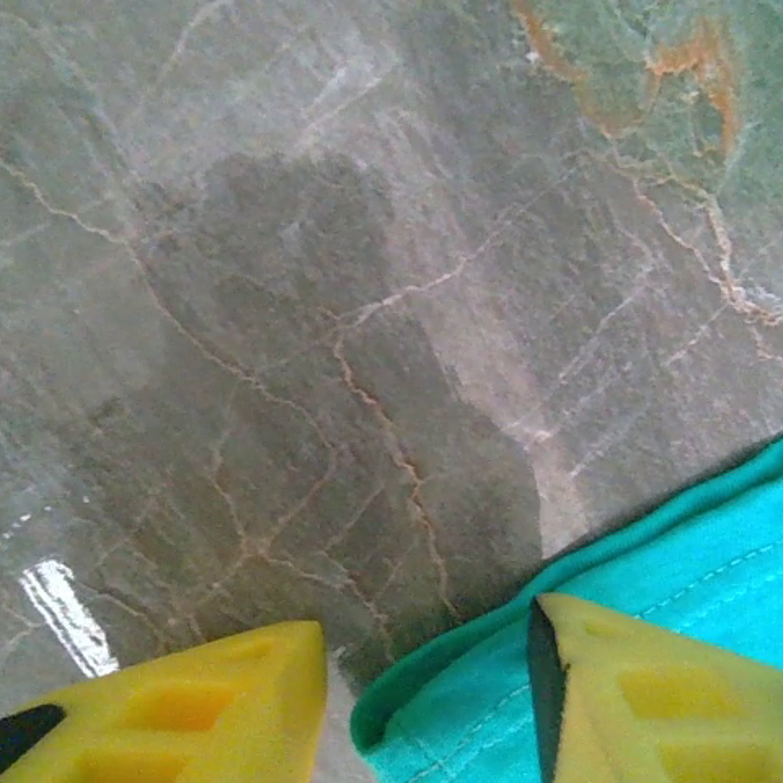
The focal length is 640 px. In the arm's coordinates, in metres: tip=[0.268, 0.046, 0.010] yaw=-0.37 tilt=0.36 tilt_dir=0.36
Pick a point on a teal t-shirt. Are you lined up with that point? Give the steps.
Teal t-shirt: at (749, 620)
Spot straight below the gripper: (418, 621)
Error right in the picture: about 0.057 m
Error up in the picture: about -0.008 m
Picture right, in the arm's axes = (cos(yaw), sin(yaw)) = (cos(-0.37), sin(-0.37)) = (0.932, -0.362)
Picture up, in the arm's axes = (-sin(yaw), cos(yaw)) = (0.362, 0.932)
Move = error right * picture right + error up * picture up = 0.057 * (0.932, -0.362) + (-0.008) * (0.362, 0.932) = (0.050, -0.028) m
Target = tip + move = (0.268, 0.046) + (0.050, -0.028) = (0.318, 0.018) m
Distance to move = sqrt(0.050^2 + (-0.028)^2) = 0.057 m
Lined up (within 0.02 m)? 0.057 >= 0.02, so no
